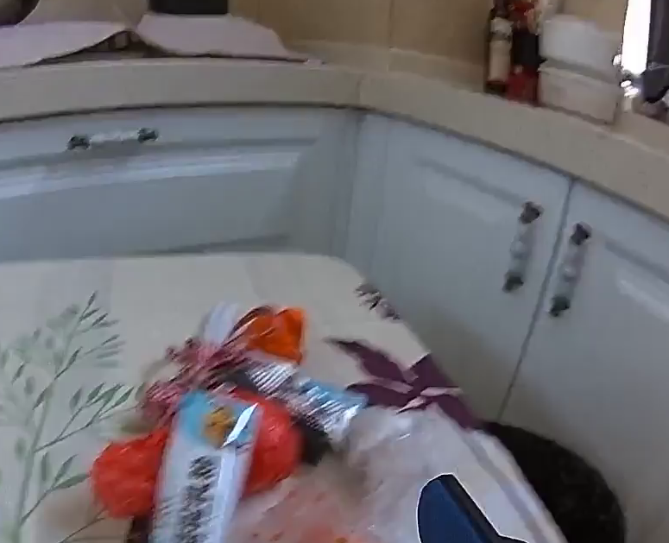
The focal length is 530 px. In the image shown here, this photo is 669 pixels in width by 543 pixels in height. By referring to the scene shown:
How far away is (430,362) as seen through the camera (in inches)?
15.03

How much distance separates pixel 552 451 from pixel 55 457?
1.862 ft

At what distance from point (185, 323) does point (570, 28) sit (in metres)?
0.94

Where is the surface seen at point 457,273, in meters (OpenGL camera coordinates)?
(0.182, 0.001, -0.769)

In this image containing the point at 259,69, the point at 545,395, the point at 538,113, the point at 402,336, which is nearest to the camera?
the point at 402,336

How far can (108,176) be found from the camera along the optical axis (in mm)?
664

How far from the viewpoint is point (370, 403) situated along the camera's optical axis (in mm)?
324

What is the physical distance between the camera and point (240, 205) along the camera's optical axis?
2.654 ft

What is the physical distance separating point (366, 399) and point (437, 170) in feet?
1.71

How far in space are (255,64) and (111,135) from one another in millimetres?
230

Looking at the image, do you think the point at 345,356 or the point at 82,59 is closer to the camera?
the point at 345,356

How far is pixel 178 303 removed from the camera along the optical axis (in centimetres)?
40.8

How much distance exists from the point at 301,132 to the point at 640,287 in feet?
1.78

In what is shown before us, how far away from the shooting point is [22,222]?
1.995ft

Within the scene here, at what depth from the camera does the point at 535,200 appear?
0.64 metres

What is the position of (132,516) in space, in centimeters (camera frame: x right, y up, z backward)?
(-8.9, -11.2, -21.1)

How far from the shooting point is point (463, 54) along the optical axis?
1059mm

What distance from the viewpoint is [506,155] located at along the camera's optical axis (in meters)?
0.66

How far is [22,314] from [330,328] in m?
0.24

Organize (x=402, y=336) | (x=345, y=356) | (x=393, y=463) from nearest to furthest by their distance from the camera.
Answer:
(x=393, y=463)
(x=345, y=356)
(x=402, y=336)

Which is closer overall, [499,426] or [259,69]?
[499,426]

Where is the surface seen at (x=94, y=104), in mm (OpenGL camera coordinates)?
(-291, 223, -602)

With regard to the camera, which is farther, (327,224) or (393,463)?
(327,224)
